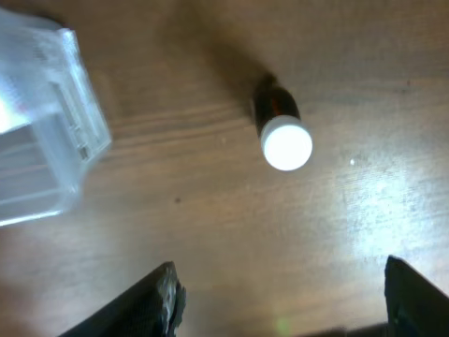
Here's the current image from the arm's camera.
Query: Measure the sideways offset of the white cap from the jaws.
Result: 0.9 cm right
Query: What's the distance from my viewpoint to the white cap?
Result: 18.1 cm
